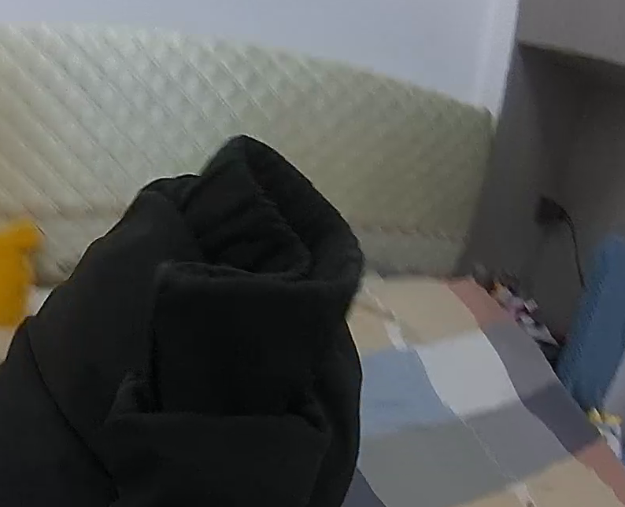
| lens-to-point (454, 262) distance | 1.31 meters |
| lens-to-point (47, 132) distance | 0.79 meters |
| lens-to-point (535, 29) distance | 1.10 meters |
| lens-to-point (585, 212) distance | 1.36 meters |
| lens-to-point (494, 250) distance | 1.40 meters |
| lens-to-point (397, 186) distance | 1.13 meters |
